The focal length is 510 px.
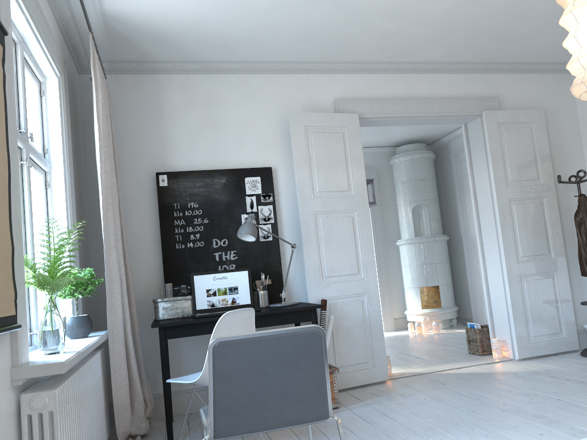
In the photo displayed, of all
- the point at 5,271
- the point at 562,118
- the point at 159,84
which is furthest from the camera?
the point at 562,118

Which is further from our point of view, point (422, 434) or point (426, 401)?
point (426, 401)

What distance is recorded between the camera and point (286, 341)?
181cm

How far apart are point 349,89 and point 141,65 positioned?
1804 millimetres

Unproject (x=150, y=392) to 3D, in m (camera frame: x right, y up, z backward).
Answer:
(-1.05, -1.19, -3.72)

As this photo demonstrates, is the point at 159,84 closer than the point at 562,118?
Yes

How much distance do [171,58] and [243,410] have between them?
3.18 meters

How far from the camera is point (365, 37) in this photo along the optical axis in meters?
4.09

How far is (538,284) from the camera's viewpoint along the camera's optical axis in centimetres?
475

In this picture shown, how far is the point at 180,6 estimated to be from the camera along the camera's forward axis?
11.0 ft

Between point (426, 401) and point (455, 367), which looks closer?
point (426, 401)

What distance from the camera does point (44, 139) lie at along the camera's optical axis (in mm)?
3088

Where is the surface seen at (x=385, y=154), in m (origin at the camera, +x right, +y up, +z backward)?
(1.44, 1.17, -7.97)

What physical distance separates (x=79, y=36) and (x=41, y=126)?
0.92m

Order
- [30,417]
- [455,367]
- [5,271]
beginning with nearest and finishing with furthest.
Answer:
[5,271] < [30,417] < [455,367]

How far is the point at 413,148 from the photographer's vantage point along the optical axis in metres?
7.54

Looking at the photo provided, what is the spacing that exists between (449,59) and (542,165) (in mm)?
1370

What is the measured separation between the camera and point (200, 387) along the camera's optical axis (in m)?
4.01

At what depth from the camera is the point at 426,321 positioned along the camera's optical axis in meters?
7.10

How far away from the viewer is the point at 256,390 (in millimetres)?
1800

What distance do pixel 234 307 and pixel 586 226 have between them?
3.21m

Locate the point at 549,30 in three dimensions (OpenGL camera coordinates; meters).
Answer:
(2.17, 1.68, -4.31)

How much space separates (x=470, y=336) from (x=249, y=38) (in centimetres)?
360
